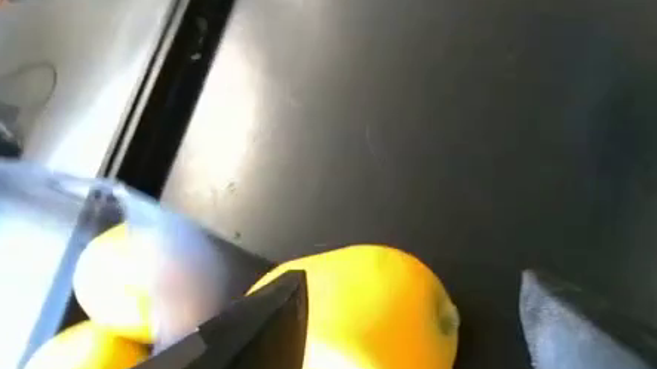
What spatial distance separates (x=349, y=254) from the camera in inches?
5.80

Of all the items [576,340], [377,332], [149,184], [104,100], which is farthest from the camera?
[104,100]

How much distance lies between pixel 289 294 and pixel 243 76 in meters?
0.201

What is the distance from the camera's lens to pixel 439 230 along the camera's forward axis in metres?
0.173

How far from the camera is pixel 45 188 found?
23.2cm

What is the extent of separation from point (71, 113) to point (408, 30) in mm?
2311

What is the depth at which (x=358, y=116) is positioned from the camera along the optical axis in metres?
0.214

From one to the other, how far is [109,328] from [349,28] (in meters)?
0.171

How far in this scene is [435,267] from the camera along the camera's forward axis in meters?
0.168

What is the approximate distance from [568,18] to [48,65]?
281.2 cm

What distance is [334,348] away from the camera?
0.418 feet

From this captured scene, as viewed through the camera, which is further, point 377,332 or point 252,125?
point 252,125

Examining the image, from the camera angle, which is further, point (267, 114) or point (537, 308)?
point (267, 114)

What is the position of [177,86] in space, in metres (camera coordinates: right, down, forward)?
(-0.089, -0.058, 0.300)

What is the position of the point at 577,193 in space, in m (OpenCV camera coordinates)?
(0.082, 0.003, 0.150)

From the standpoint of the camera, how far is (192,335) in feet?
0.239

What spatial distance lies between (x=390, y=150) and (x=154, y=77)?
166mm

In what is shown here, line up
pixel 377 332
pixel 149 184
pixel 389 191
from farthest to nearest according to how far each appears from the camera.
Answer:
pixel 149 184 > pixel 389 191 > pixel 377 332

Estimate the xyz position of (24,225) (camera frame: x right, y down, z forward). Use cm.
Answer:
(-14.9, 2.1, 25.1)

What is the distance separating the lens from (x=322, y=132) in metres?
0.222

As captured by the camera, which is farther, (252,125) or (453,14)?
(252,125)

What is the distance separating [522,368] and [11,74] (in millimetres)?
3184

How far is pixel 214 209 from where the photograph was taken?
0.245 metres
